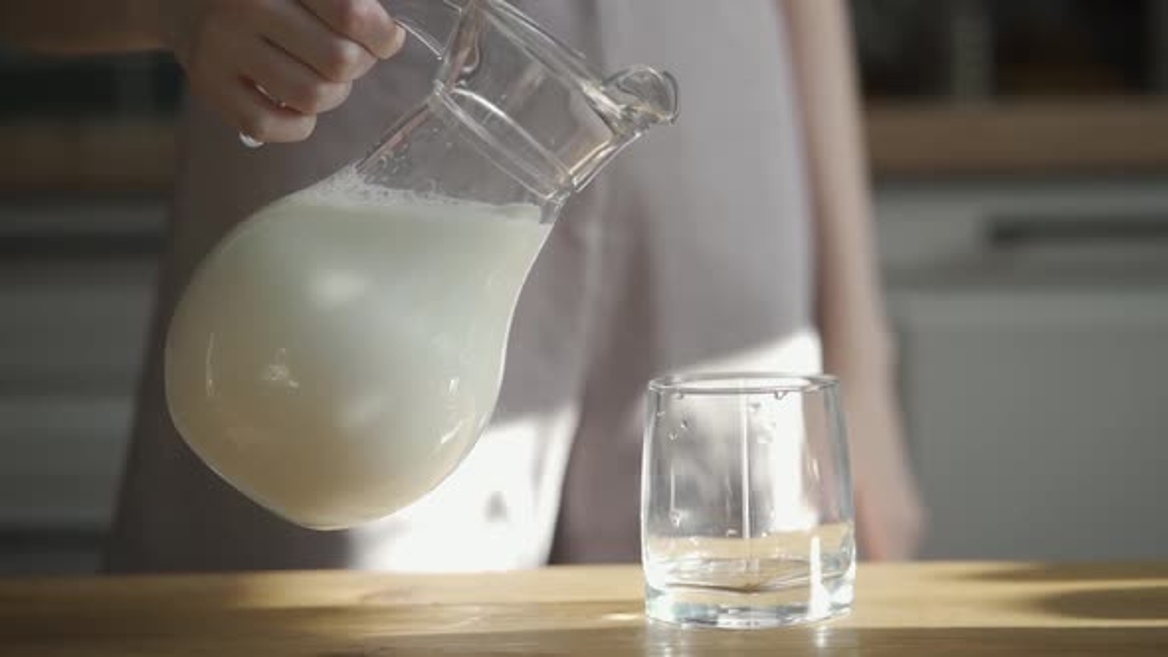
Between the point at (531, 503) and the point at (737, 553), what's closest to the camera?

the point at (737, 553)

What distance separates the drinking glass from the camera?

100.1 cm

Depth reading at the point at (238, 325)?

97.6 cm

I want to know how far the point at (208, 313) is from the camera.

98.4 cm

